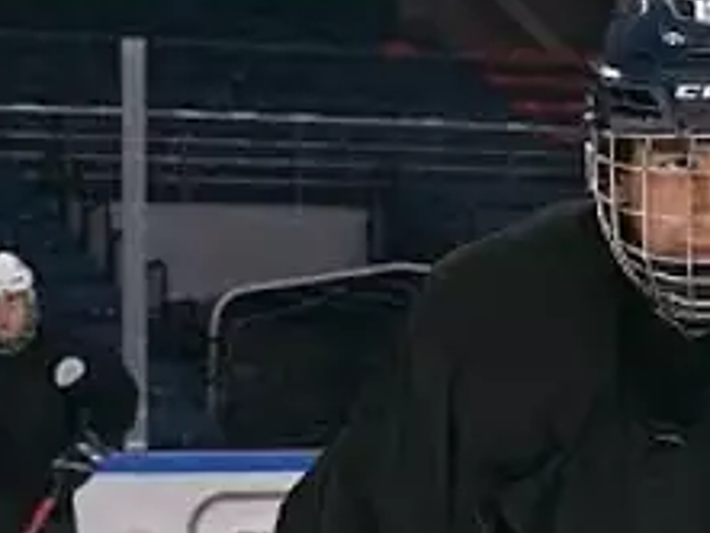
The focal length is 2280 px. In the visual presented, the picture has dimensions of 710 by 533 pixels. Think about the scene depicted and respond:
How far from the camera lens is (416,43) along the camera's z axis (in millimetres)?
10498

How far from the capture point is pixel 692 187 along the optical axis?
134 centimetres

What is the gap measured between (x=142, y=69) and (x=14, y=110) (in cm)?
85

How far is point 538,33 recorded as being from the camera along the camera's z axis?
34.4ft

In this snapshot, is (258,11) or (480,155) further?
(258,11)

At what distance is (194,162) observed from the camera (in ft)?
23.3

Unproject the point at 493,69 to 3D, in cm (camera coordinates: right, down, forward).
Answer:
(58, -83, 953)

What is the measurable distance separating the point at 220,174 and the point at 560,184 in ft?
3.70

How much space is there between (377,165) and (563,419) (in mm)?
6077

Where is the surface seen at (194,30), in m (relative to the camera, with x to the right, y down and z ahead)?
(-0.67, -0.99, 9.61)

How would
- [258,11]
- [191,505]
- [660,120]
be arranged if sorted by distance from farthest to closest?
[258,11] → [191,505] → [660,120]

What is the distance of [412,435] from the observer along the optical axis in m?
1.38

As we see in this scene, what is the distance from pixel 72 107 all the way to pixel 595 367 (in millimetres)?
5188

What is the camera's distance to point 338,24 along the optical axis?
10.00 meters

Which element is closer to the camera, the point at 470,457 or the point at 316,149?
the point at 470,457

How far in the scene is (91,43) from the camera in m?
7.95

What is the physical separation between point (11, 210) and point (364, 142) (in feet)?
3.76

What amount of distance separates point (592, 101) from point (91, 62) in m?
6.63

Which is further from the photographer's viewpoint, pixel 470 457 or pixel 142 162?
pixel 142 162

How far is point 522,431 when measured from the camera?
1.40 metres

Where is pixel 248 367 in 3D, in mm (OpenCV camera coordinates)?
(-316, 303, 6892)

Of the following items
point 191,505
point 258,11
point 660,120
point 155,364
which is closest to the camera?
point 660,120

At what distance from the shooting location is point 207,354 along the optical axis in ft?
23.7
